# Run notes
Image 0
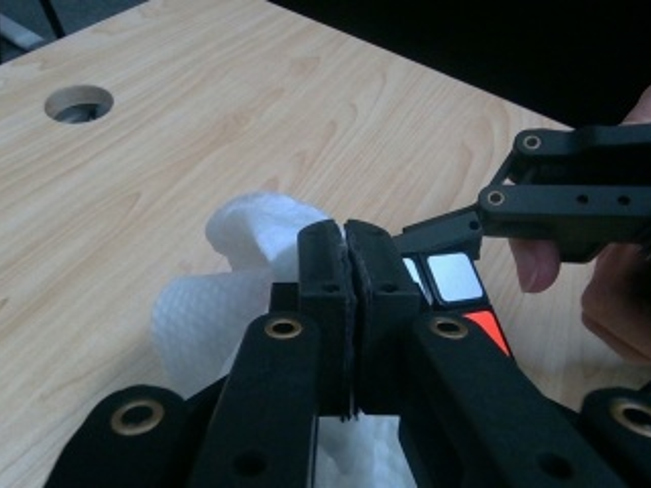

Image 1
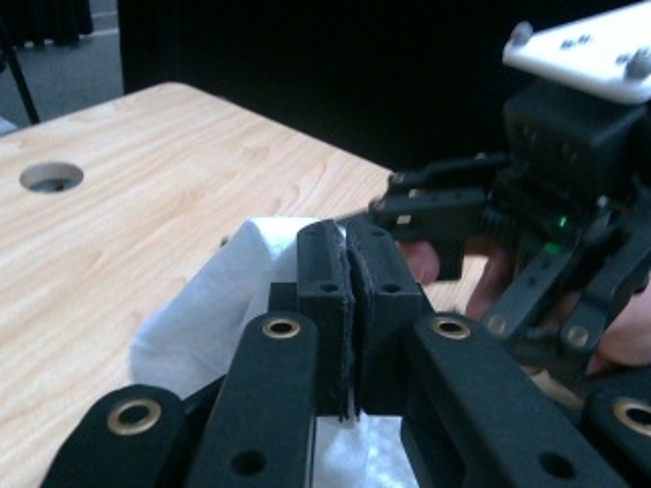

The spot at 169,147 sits 44.1 cm from the camera.
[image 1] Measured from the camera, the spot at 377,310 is 7.7 cm away.
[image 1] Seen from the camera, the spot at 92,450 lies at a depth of 5.0 cm.
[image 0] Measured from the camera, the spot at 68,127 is 31.0 cm away.
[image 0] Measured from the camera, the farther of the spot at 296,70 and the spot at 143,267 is the spot at 296,70.
